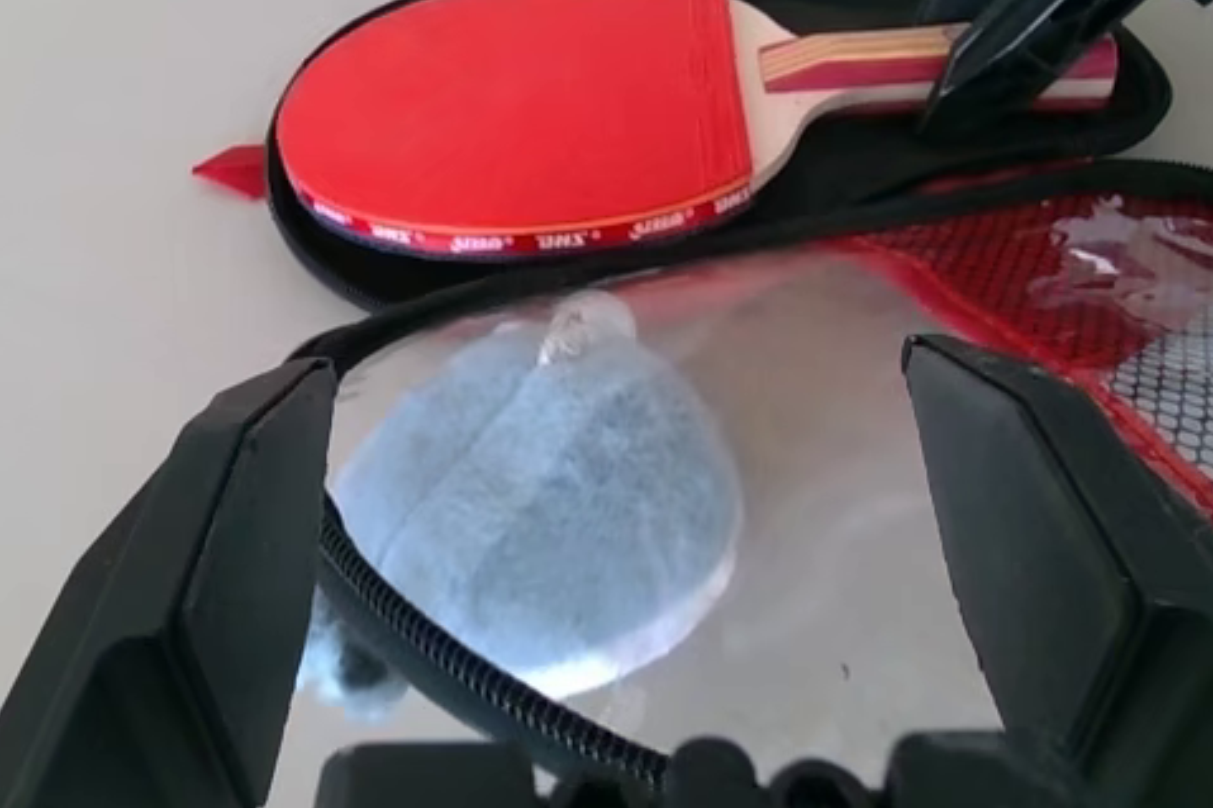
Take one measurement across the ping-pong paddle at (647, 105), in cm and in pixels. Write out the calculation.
True size ~ 20.3 cm
Endpoints: (276, 139), (932, 80)
Size in the image = sqrt((932 - 276)**2 + (139 - 80)**2) = 659 px
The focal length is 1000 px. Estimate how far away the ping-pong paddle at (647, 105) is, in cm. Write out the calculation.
Depth = focal length * true size / size in the image = 1000 * 20.3 / 659 = 30.8 cm
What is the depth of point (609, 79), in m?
0.316
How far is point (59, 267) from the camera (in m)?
0.323
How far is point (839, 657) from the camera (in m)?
0.227
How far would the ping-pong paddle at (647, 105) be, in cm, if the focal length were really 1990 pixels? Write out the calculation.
Depth = focal length * true size / size in the image = 1990 * 20.3 / 659 = 61.3 cm
